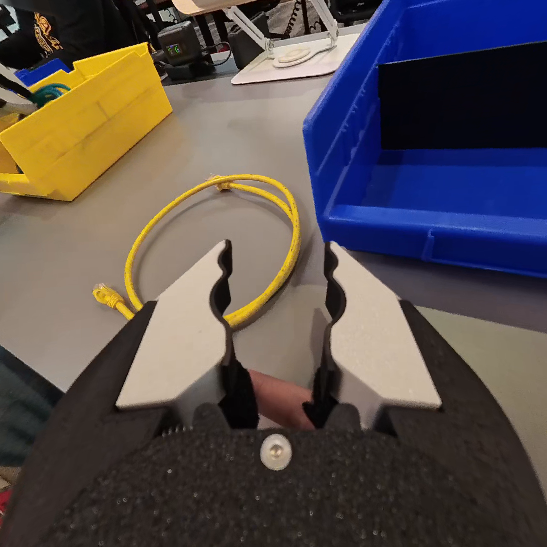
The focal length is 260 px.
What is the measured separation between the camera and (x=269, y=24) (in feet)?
9.71

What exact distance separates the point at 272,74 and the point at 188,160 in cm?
25.8

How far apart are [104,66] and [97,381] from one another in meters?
0.66

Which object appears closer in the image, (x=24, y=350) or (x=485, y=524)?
(x=485, y=524)

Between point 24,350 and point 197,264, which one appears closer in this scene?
point 197,264

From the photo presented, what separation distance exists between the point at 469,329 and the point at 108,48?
153.9 cm

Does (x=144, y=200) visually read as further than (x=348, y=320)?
Yes

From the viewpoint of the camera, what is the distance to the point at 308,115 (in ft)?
0.45

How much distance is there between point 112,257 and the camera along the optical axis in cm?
28.8

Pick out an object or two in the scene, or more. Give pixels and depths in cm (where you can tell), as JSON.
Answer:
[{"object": "yellow bin", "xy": [85, 138], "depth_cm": 39.0}, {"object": "big blue bin", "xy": [443, 237], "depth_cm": 13.8}, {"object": "white stand", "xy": [283, 56], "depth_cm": 49.2}, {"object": "lit display", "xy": [177, 46], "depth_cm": 57.9}, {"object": "looped yellow cord", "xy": [294, 227]}]

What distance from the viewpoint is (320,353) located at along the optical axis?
0.17 m

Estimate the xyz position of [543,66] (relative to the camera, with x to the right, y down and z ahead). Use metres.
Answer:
(0.181, -0.139, 0.168)

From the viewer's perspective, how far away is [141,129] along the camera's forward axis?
463 millimetres

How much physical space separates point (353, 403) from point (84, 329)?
0.25 metres

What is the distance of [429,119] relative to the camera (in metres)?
0.22

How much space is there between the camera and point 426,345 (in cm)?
7.4

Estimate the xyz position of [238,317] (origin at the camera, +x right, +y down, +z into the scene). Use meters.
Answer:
(-0.024, 0.031, 0.187)

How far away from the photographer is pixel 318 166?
0.15 metres
